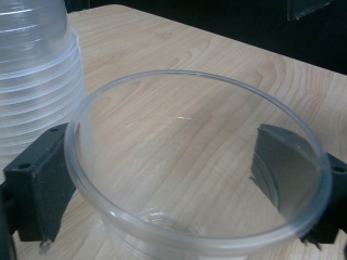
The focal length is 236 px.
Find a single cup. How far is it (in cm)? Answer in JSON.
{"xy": [197, 179], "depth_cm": 17.2}
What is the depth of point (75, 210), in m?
0.146
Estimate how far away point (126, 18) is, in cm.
44.5
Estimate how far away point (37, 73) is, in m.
0.093
